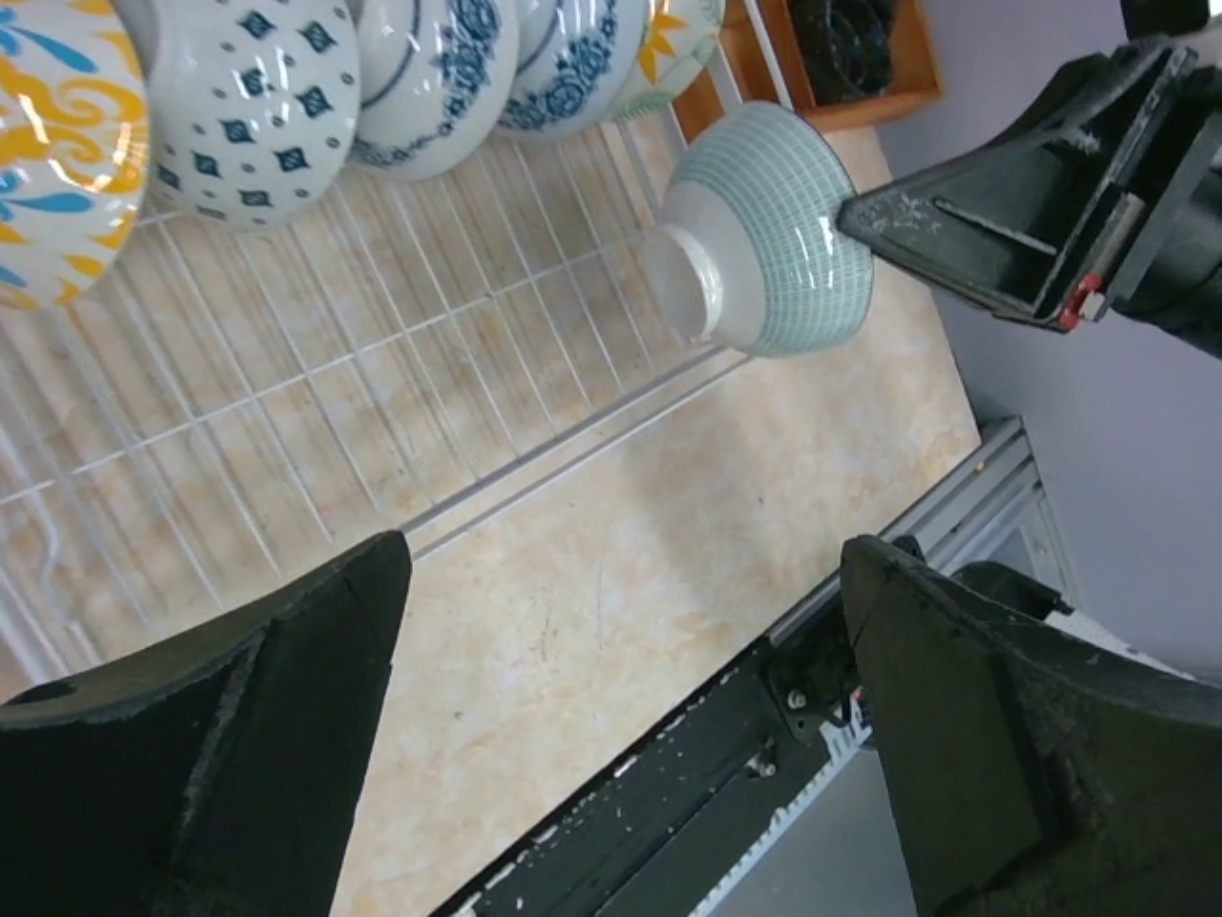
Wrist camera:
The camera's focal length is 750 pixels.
Estimate depth: the yellow-and-teal patterned ceramic bowl at (x=73, y=113). [mm]
=> Roughly 229 mm
is the green-patterned bowl at (x=753, y=268) over 200 mm wide
Yes or no?
=> No
How much distance separates the camera from the green-patterned bowl at (x=753, y=268)? [mm]
=> Roughly 295 mm
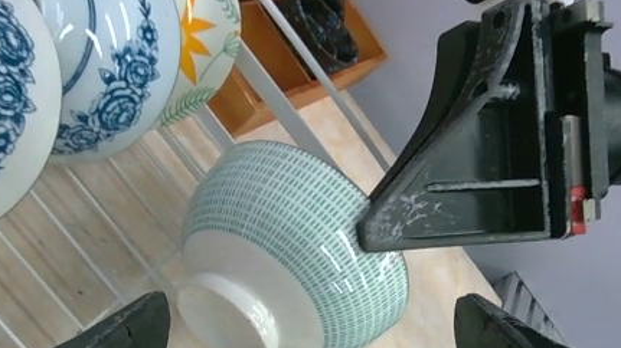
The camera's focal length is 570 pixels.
Estimate depth: the green-patterned bowl. [mm]
=> Roughly 219 mm
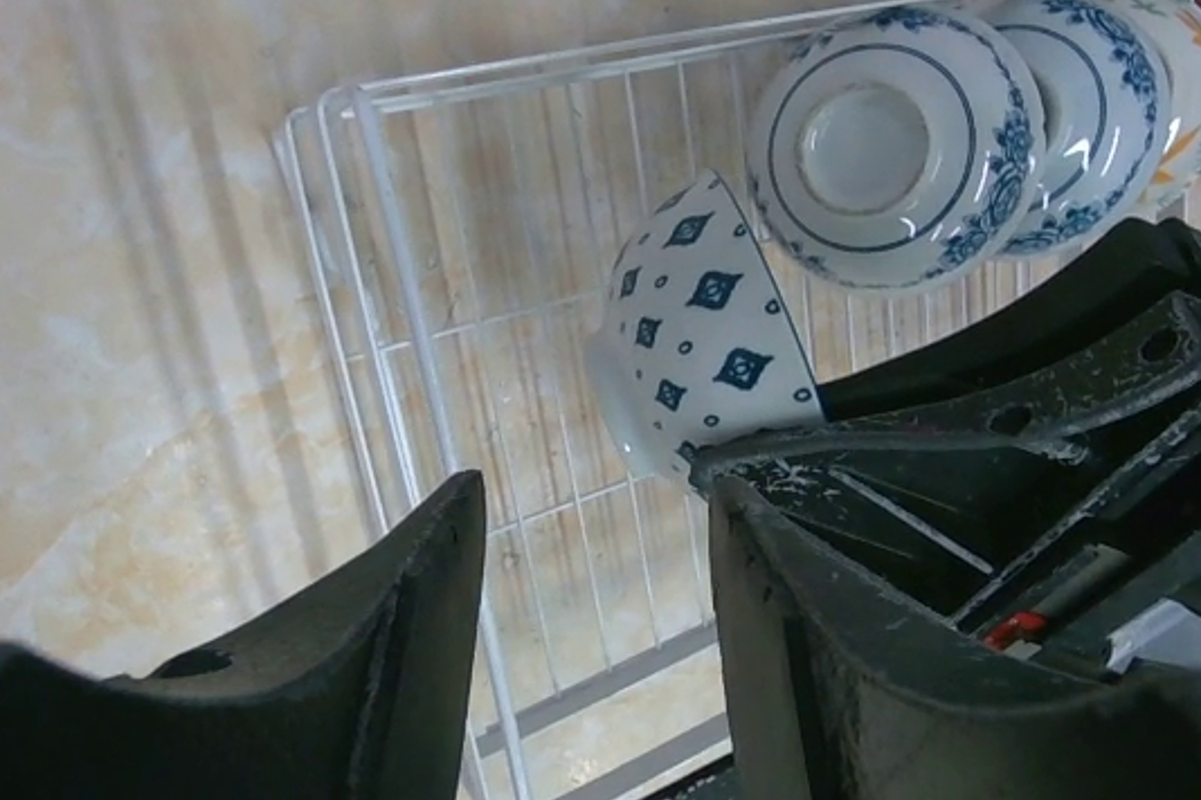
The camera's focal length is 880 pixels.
Estimate depth: the blue flowered bowl at (x=700, y=365). [mm]
=> Roughly 230 mm
